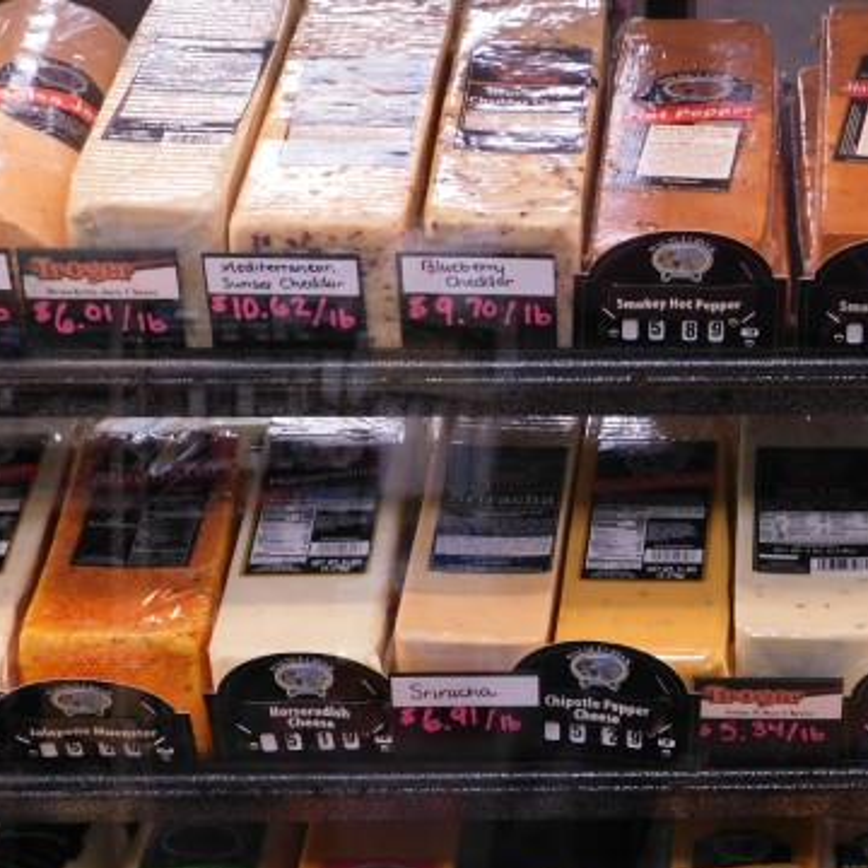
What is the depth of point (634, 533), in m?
1.666
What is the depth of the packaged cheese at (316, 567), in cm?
171.4
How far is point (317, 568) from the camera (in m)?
1.668
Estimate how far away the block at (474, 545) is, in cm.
172.0
